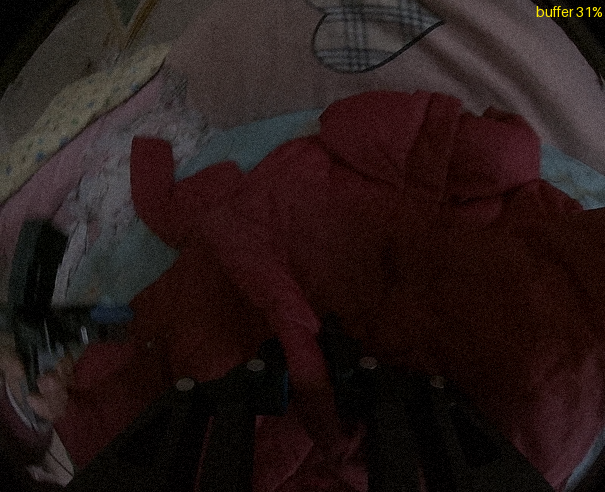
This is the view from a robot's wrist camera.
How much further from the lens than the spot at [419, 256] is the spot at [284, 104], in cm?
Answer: Approx. 18.9 centimetres.
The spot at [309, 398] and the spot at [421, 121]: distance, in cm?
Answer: Approx. 25.4 centimetres.
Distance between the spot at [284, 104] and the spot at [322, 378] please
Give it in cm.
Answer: Approx. 43.8 centimetres.
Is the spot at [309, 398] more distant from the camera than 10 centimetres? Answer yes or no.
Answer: No.
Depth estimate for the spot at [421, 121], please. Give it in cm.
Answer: Approx. 18.9 centimetres.
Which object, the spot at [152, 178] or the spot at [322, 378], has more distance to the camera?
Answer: The spot at [152, 178].
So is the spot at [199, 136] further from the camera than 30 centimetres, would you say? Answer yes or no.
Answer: Yes.
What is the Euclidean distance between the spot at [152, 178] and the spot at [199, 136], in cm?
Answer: Approx. 22.0 centimetres.
